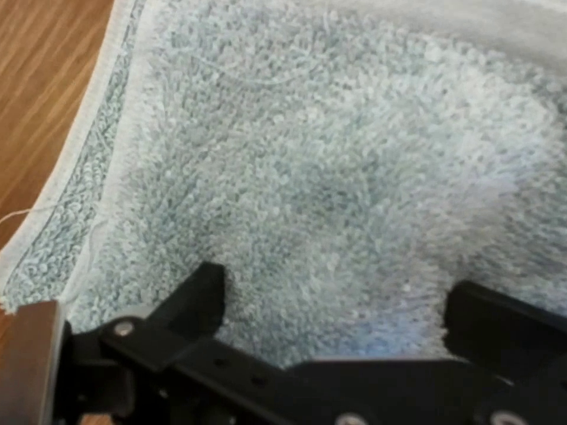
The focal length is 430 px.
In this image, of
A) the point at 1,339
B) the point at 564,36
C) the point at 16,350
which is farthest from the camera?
the point at 1,339

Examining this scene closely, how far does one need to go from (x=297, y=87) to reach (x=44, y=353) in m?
0.104

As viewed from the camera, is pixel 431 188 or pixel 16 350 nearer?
pixel 16 350

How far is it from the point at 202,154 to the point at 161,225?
29 millimetres

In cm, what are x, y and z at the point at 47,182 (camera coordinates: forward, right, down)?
(15.3, -8.6, -1.1)

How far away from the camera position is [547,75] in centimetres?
13.5

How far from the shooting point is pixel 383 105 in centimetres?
13.9

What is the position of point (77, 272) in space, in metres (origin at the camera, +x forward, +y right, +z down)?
(0.155, -0.076, 0.022)

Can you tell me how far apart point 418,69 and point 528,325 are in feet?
0.261

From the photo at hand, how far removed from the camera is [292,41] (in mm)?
140

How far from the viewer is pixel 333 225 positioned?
144mm

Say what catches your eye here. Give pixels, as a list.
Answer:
- thread (2, 219)

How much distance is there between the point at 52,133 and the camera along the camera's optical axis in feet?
0.505

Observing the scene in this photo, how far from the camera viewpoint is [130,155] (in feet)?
0.490

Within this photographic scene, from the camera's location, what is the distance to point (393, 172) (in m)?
0.139

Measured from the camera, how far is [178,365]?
0.281 feet

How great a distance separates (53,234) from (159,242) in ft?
0.132

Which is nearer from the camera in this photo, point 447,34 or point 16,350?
point 16,350
